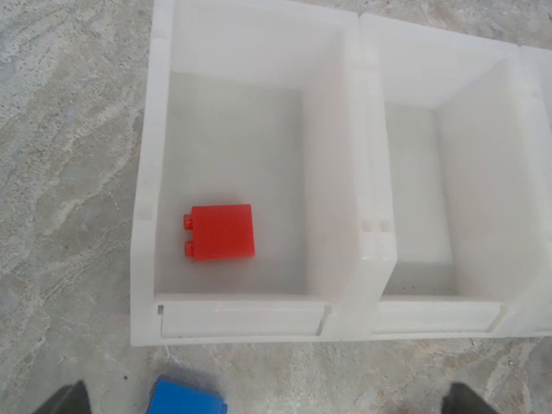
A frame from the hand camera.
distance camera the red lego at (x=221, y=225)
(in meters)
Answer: Approximately 0.242 meters.
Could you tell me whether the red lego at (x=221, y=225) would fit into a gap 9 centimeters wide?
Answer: Yes.
